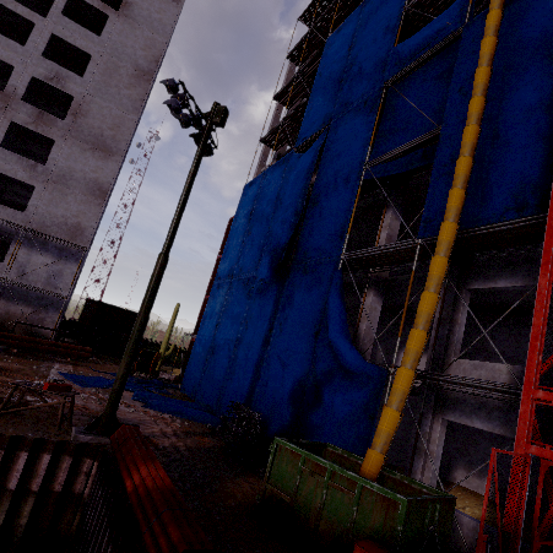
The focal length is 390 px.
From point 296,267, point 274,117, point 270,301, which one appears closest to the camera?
point 296,267

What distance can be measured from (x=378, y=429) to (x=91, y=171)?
3288cm

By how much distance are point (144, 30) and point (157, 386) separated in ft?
101

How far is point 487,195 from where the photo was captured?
990cm

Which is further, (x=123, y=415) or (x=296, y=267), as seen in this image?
(x=296, y=267)

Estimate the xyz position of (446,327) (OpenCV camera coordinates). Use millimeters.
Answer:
(5321, 1611, 11665)

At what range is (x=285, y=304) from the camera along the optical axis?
18013 millimetres

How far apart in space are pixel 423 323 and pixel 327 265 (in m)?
7.02

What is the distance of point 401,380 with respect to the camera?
8762 millimetres

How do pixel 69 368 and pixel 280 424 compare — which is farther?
pixel 69 368

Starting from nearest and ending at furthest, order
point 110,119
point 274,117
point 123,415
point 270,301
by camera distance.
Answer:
point 123,415 < point 270,301 < point 110,119 < point 274,117

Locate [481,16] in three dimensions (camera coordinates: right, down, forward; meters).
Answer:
(6.76, -8.51, 12.74)

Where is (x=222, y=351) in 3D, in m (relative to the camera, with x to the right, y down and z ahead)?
(-3.04, 4.40, 23.01)

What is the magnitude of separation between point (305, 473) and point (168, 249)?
8.13 metres

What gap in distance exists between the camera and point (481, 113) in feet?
35.0

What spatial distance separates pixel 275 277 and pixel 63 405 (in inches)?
409

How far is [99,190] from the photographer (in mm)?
34083

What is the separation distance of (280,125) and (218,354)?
674 inches

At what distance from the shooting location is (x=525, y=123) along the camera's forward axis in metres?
9.65

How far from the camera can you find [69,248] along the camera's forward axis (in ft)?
107

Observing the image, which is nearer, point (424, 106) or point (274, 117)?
point (424, 106)

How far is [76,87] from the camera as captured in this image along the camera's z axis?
34061 mm

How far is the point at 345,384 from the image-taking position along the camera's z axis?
12.1 m
